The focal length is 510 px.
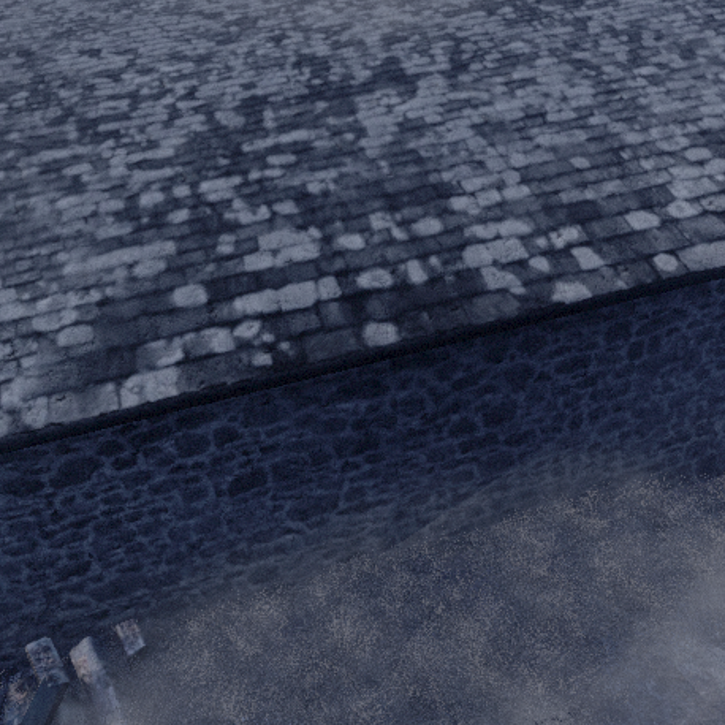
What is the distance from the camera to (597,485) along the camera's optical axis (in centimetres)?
655

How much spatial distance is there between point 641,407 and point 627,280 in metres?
1.67

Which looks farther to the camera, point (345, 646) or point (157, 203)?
point (157, 203)

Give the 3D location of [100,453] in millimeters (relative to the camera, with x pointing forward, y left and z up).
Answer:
(4575, 2501, -864)

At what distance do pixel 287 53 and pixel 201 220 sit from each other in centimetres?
339

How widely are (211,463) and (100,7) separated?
761 centimetres

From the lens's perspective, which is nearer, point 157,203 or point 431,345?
point 431,345

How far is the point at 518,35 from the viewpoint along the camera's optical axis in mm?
7597

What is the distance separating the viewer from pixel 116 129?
20.1 feet

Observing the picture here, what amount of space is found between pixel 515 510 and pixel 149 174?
19.2ft

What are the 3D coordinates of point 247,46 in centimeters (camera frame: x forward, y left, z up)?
(717, 169, 460)

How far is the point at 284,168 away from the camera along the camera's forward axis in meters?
5.93

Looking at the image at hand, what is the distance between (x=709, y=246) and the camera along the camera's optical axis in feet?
19.4

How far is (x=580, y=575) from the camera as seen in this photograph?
5432 millimetres

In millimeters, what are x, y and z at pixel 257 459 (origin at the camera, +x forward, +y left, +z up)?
(5083, 1093, -989)

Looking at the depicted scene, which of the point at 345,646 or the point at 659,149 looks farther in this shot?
the point at 659,149

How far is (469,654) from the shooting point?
4621mm

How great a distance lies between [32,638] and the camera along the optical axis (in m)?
4.94

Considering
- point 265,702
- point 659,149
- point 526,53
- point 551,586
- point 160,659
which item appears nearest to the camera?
point 265,702

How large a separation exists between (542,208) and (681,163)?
197 cm

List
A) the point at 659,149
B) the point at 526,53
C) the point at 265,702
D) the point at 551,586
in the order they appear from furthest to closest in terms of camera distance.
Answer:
the point at 526,53
the point at 659,149
the point at 551,586
the point at 265,702

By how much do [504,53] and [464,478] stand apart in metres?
5.91

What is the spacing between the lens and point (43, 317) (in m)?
4.68
